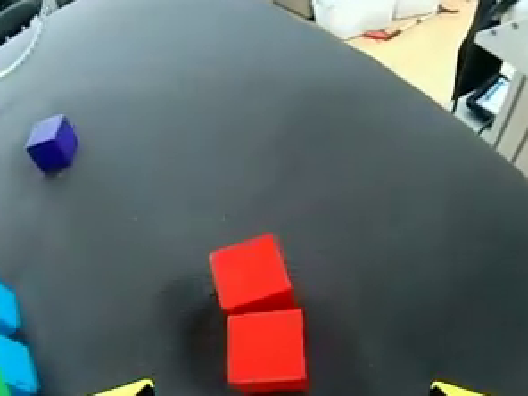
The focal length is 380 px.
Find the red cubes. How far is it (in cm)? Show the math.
Location: (257, 321)
Edge pixels: (227, 353), (304, 348)
Size in the image = sqrt((304 - 227)^2 + (353 - 348)^2) = 77 px
True size ≈ 3.1 cm
Distance from the camera = focal length * true size / size in the image = 380 * 3.1 / 77 = 15.3 cm
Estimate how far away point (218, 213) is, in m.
0.222
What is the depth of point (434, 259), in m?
0.198
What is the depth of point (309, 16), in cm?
174.6
